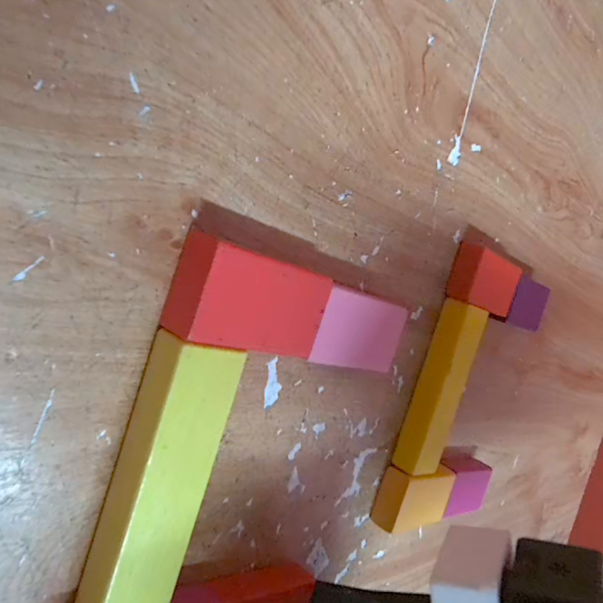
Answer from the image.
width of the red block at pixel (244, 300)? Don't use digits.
Three centimetres

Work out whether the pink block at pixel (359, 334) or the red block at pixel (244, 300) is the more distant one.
The pink block

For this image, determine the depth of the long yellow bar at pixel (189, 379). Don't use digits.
Nineteen centimetres

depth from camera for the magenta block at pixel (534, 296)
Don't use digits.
Thirty-eight centimetres

